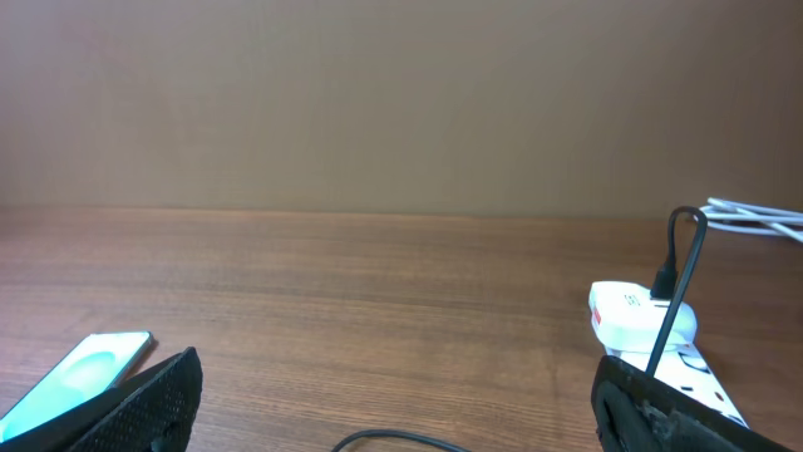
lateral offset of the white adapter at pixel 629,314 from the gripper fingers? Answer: 17.8 centimeters to the right
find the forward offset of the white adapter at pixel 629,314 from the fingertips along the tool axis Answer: Approximately 18.6 centimeters
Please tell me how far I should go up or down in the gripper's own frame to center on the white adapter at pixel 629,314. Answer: 12.2 centimeters down
